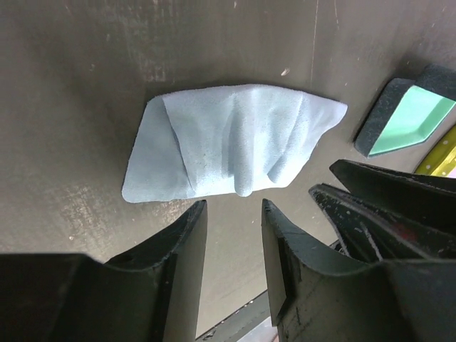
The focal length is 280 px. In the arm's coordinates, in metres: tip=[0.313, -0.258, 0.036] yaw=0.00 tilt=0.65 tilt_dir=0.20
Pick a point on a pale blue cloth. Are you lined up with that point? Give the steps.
Pale blue cloth: pixel (228, 142)
Where the gripper would land, going straight down: (211, 184)
Offset right in the image ≈ 0.011 m
Offset up in the image ≈ 0.026 m
Image right, in the arm's axes = (cos(yaw), sin(yaw)) = (cos(0.00), sin(0.00)) = (1.000, 0.000)
Image up, in the arm's axes = (-sin(yaw), cos(yaw)) = (0.000, 1.000)
Move = offset right × image right + offset up × image up = 0.011 × (1.000, 0.000) + 0.026 × (0.000, 1.000) = (0.011, 0.026) m
Target = tip + move = (0.313, -0.258) + (0.011, 0.026) = (0.324, -0.232) m
Distance to move = √(0.011² + 0.026²) = 0.028 m
Lined up (within 0.02 m)? 0.028 ≥ 0.02, so no
